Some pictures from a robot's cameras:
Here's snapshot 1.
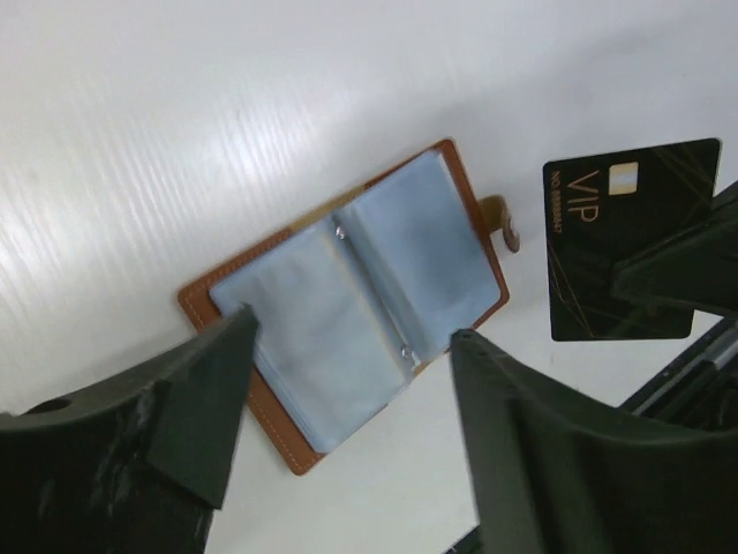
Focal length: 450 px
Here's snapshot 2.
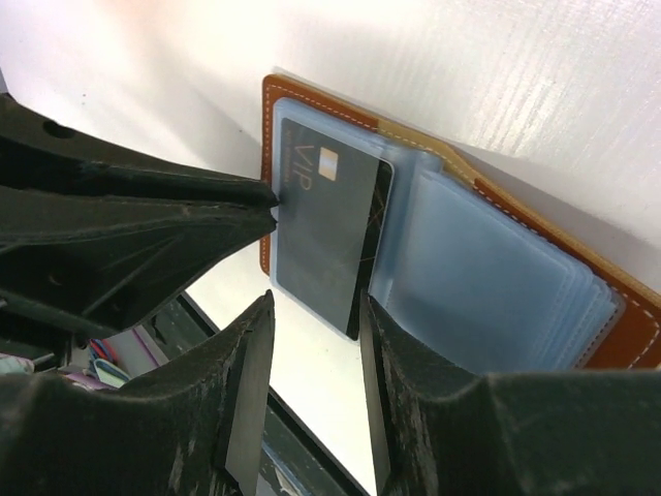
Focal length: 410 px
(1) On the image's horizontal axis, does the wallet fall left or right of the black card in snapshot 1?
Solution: Left
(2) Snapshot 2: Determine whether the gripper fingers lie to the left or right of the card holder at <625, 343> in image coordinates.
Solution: Left
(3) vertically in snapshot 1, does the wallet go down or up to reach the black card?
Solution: Up
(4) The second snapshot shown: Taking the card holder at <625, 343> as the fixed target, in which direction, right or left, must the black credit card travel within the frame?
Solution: Right
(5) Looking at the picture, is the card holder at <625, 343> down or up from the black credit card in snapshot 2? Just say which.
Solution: Down
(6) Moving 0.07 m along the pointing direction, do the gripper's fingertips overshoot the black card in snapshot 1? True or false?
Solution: True
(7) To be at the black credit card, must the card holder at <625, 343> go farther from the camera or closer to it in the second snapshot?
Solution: Farther
